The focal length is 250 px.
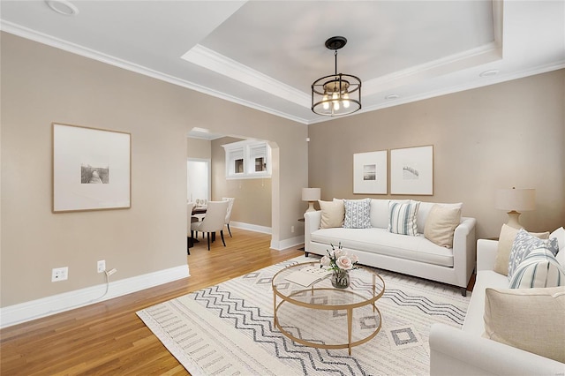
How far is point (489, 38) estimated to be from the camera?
2732mm

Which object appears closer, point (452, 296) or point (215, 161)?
point (452, 296)

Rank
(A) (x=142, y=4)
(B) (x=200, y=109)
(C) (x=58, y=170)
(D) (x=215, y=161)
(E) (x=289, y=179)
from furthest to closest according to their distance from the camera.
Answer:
(D) (x=215, y=161) > (E) (x=289, y=179) > (B) (x=200, y=109) > (C) (x=58, y=170) > (A) (x=142, y=4)

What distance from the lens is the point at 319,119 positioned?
521cm

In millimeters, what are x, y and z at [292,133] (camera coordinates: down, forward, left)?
(-1114, 5133, -208)

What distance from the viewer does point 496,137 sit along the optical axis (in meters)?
3.33

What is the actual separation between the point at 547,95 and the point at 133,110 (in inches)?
195

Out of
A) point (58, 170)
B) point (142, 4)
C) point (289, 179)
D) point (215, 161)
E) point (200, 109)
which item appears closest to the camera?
point (142, 4)

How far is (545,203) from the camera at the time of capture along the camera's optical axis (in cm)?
302

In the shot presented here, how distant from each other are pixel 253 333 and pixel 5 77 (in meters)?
3.11

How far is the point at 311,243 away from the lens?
412 centimetres

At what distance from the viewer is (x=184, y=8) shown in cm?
204

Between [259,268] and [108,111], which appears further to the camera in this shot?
[259,268]

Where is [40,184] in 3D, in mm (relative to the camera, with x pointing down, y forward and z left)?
(-29, 2387, 2313)

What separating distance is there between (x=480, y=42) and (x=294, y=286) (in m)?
3.37

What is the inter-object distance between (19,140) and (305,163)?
427 centimetres

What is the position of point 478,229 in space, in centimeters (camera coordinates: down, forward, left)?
(57, 347, -273)

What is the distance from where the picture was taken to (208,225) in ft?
15.9

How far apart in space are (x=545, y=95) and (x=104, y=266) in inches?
216

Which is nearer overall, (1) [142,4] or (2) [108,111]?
(1) [142,4]

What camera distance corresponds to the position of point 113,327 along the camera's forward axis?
7.22 ft

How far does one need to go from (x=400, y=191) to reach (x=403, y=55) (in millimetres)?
2070

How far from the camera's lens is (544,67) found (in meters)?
2.98
